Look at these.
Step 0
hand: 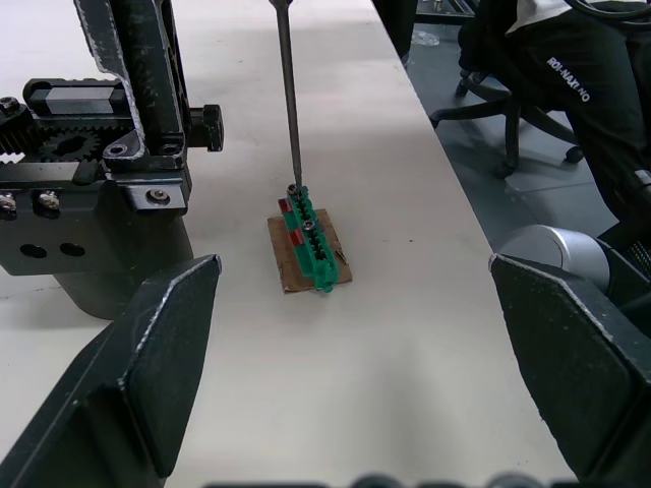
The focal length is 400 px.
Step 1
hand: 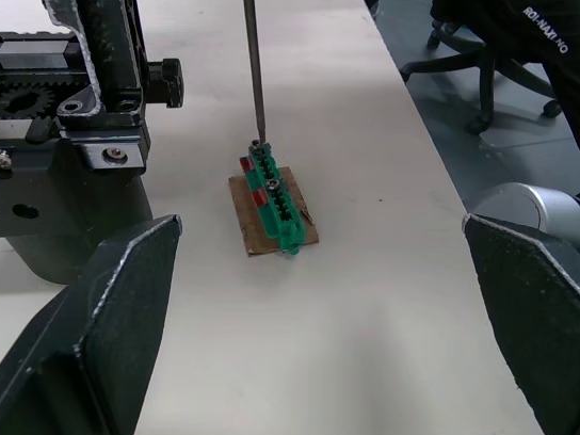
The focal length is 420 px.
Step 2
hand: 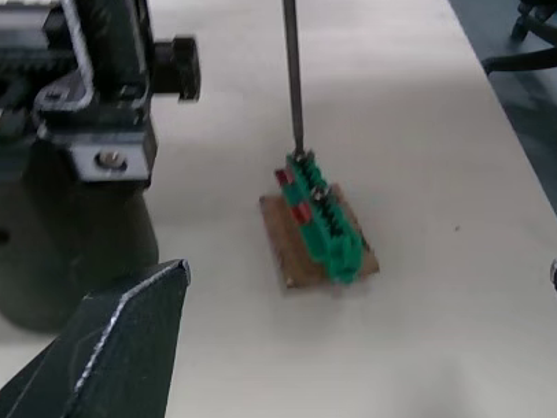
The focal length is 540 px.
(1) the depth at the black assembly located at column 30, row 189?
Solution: around 101 mm
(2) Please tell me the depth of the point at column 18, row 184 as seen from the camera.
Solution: around 99 mm
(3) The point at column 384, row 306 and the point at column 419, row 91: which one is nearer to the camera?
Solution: the point at column 384, row 306
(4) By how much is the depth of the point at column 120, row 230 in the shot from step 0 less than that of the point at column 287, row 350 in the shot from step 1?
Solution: 27 mm
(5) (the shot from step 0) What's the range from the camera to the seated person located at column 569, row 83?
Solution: around 920 mm
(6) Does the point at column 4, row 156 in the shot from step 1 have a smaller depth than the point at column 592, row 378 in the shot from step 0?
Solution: no
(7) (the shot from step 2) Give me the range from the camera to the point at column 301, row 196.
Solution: around 161 mm
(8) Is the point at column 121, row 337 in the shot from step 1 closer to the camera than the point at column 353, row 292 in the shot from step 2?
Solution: yes
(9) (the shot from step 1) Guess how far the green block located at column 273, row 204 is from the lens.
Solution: around 154 mm
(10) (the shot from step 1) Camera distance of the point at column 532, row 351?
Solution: around 76 mm
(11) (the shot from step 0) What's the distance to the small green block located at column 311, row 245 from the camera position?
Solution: around 154 mm
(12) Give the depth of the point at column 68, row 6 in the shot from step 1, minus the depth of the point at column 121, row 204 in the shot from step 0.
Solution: -21 mm
